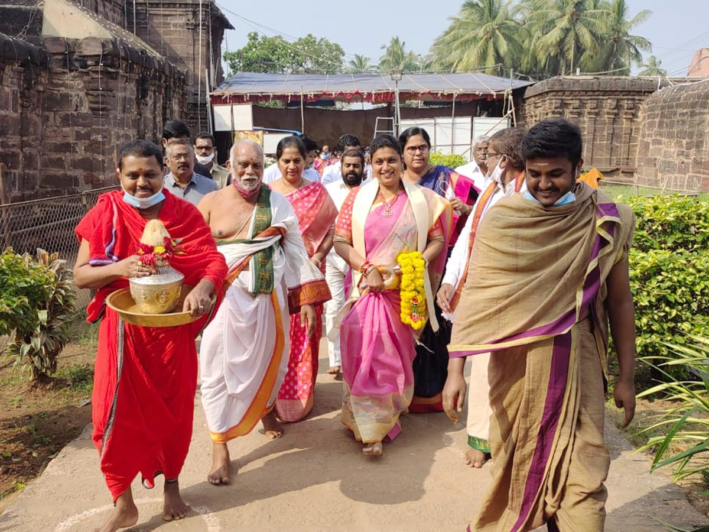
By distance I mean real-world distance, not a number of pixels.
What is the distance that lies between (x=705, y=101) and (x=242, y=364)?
12599 millimetres

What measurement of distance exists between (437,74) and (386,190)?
22650mm

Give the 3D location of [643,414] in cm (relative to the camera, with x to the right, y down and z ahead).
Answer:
(205, 106, 485)

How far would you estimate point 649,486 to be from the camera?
3.68m

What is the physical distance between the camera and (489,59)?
1698 inches

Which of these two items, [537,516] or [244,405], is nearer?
[537,516]

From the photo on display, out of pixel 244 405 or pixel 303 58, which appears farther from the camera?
pixel 303 58

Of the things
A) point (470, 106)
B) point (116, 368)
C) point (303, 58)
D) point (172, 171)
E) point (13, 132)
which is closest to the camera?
point (116, 368)

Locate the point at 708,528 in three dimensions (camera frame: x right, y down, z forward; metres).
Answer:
(1.42, 1.05, 2.73)

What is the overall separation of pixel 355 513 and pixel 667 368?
2946 millimetres

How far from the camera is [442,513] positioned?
3.45 meters

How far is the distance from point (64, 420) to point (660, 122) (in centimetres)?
1469

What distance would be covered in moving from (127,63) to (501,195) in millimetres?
9423

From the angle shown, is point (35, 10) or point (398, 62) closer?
point (35, 10)

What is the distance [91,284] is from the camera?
3.04 m

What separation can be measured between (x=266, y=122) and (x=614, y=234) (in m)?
23.2

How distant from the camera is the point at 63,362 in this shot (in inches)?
235

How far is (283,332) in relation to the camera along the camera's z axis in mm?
4328

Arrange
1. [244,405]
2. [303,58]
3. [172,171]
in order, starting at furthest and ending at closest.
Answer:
[303,58]
[172,171]
[244,405]

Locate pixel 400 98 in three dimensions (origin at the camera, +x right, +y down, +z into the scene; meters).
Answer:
(1.58, -5.70, 23.17)

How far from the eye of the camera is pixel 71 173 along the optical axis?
11281 millimetres

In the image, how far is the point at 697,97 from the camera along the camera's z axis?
1373 centimetres

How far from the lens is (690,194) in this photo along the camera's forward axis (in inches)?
284
